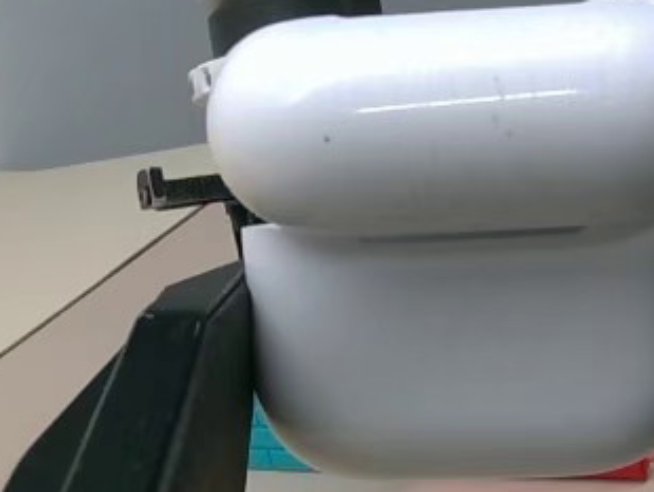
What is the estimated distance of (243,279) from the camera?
0.307ft

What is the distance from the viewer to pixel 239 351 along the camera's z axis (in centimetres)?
8.9

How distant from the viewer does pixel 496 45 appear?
7.6 centimetres

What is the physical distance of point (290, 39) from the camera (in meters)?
0.08

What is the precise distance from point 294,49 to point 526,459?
49 mm

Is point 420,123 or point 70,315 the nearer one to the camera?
point 420,123

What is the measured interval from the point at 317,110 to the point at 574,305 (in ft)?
0.11

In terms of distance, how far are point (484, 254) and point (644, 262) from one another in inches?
0.64

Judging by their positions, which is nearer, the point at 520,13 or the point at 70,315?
the point at 520,13

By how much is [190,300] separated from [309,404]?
17mm

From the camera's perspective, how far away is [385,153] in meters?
0.08

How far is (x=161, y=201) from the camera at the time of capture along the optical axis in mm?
280

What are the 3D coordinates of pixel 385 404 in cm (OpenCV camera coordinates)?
(0.6, 1.7, 8.8)

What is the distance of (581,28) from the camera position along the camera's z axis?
0.08 meters

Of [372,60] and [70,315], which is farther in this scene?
[70,315]

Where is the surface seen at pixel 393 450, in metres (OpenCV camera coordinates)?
(0.007, 0.022, 0.090)

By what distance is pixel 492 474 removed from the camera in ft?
0.30
